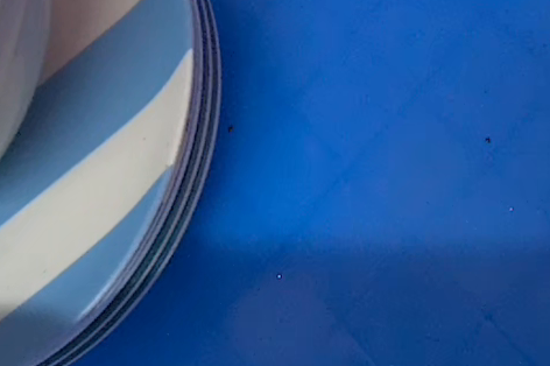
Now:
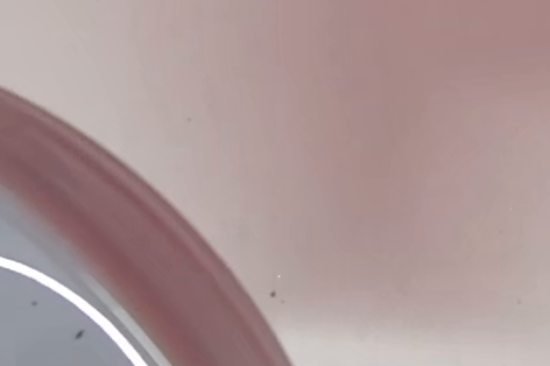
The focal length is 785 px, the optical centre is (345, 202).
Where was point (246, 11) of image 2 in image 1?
out of view
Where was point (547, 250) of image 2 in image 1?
out of view
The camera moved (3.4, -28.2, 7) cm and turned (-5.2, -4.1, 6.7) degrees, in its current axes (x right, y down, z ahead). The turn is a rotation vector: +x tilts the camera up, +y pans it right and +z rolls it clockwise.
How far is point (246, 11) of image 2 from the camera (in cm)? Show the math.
In image 1: out of view, so can't triangulate
Depth by eye ≈ 25.9 cm
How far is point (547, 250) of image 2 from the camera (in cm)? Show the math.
In image 1: out of view, so can't triangulate
Depth by eye ≈ 20.8 cm
